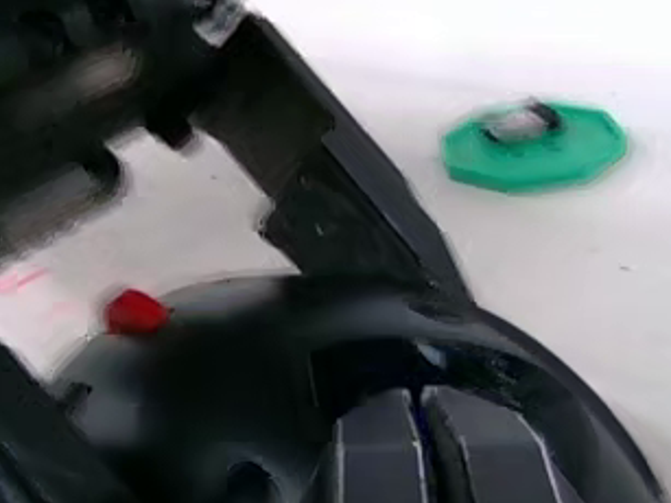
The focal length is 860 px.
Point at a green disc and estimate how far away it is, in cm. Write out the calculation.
Location: (567, 154)
Opposite edges: (442, 154), (625, 140)
Span in pixels = sqrt((625 - 442)^2 + (154 - 140)^2) = 184 px
Actual span ≈ 4.6 cm
Distance from the camera = focal length * actual span / span in pixels = 860 * 4.6 / 184 = 21.5 cm
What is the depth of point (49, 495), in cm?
9.6
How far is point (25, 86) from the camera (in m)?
0.109
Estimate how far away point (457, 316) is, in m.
0.122
